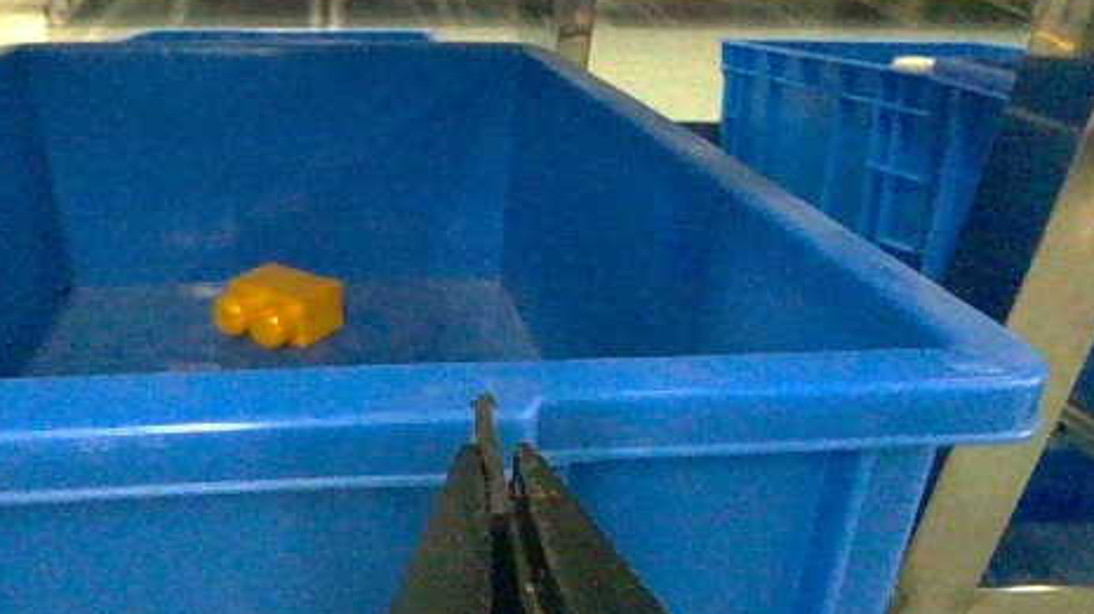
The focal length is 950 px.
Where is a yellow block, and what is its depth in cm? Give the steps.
Location: (283, 307)
Opposite edges: (215, 305), (342, 305)
Apparent span = 342 - 215 = 127 px
Actual span ~ 7.8 cm
Distance from the camera = focal length * actual span / apparent span = 950 * 7.8 / 127 = 58.3 cm
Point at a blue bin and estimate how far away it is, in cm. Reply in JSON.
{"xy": [1, 537], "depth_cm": 18.3}
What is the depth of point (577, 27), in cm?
102.9
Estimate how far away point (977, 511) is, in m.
0.376
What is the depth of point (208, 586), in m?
0.191
